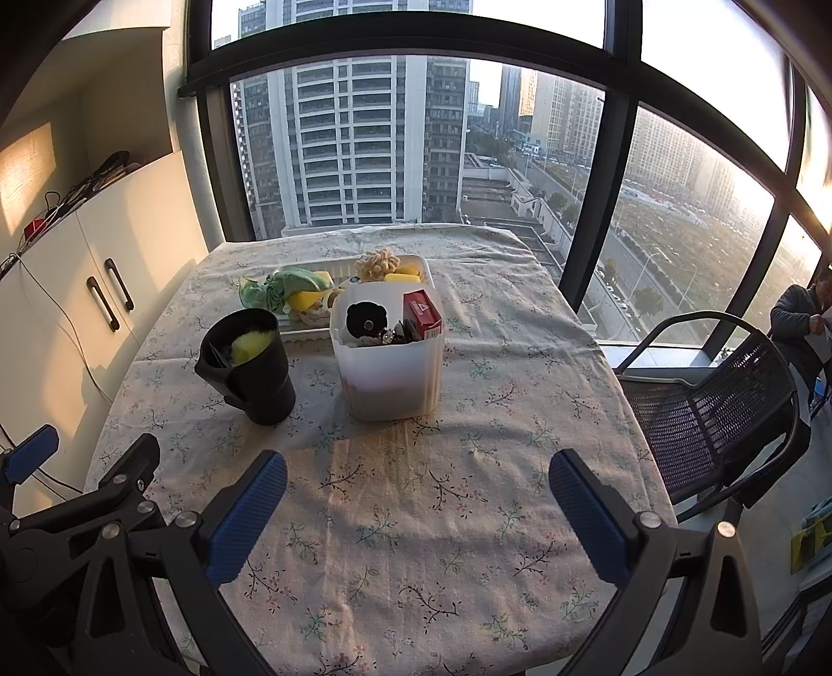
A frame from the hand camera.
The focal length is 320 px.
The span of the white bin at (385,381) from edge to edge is 98 millimeters.
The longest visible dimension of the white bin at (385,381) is 149 millimeters.
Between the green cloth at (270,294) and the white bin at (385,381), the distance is 237 millimeters.
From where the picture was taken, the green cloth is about 410 millimeters away.
